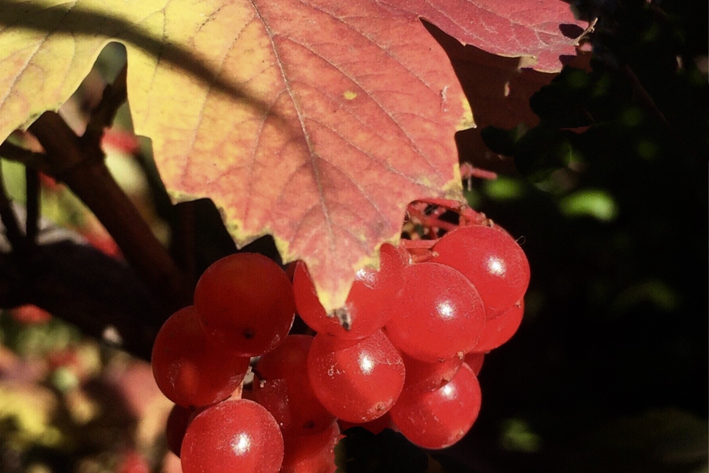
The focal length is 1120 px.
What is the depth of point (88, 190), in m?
0.130
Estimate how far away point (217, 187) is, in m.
0.090
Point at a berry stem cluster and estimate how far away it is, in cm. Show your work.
Pixel: (338, 356)
Endpoints: (168, 429), (527, 272)
Apparent span = √((527 - 168)² + (429 - 272)²) = 392 px
Real span ≈ 3.6 cm
Depth = focal length × real span / apparent span = 1120 × 3.6 / 392 = 10.3 cm
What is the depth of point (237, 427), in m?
0.103
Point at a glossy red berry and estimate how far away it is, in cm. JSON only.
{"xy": [359, 300], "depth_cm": 9.5}
